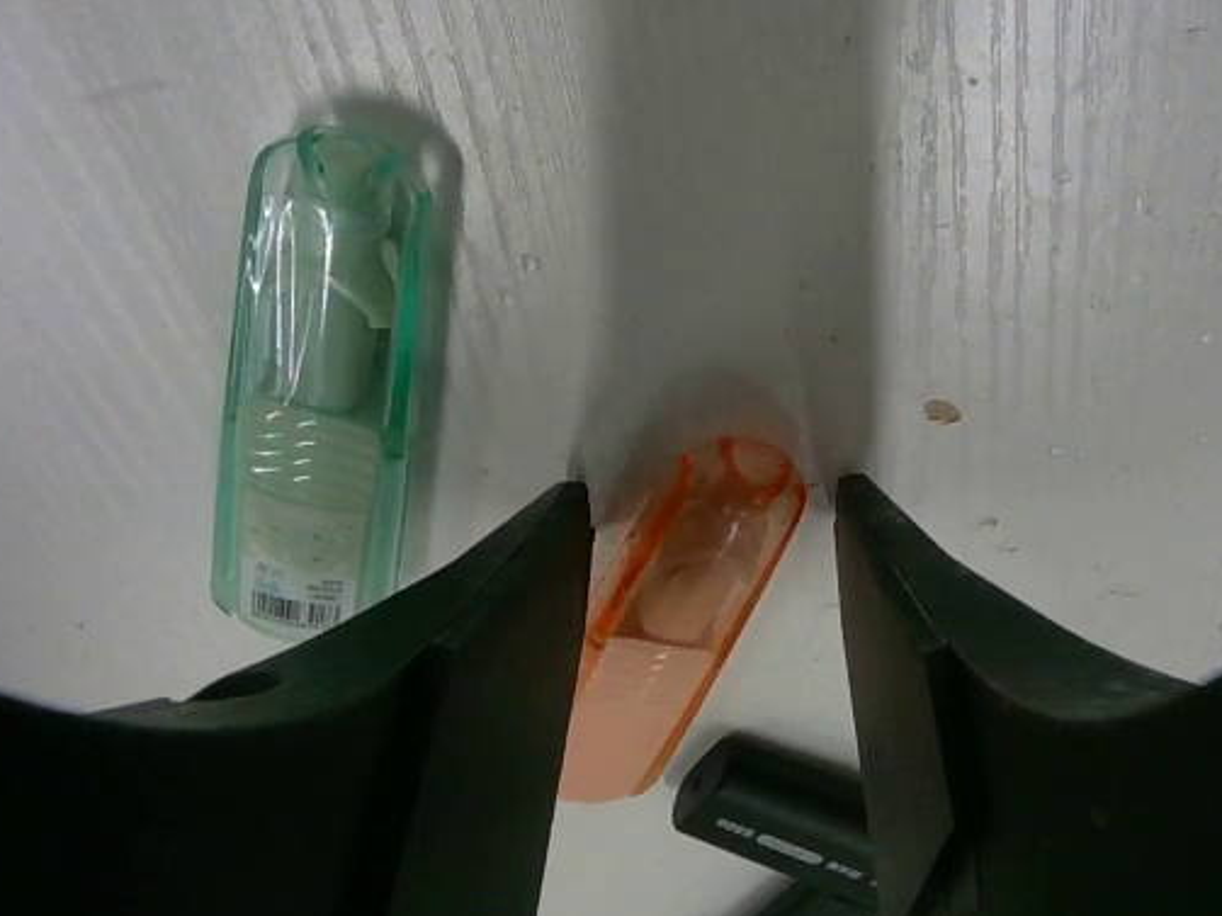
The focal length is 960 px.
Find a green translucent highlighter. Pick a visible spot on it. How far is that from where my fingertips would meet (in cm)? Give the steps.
Where the fingertips would meet: at (712, 498), depth ≈ 14.9 cm
Green translucent highlighter: at (329, 307), depth ≈ 11.9 cm
Ahead = object depth - fingertip depth = 11.9 - 14.9 = -3.0 cm
Right of the fingertips ≈ -4.7 cm
Down from the fingertips ≈ -2.8 cm
Distance = √(ahead² + right² + down²) = √((-3.0)² + (-4.7)² + (-2.8)²) = 6.2 cm
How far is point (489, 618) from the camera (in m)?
0.093
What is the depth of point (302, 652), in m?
0.083
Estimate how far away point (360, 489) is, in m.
0.135
